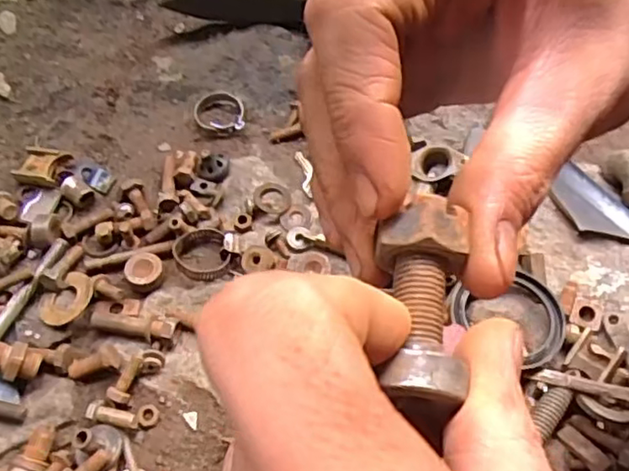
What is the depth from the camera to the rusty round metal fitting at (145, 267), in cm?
44.3
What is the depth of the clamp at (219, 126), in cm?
52.0
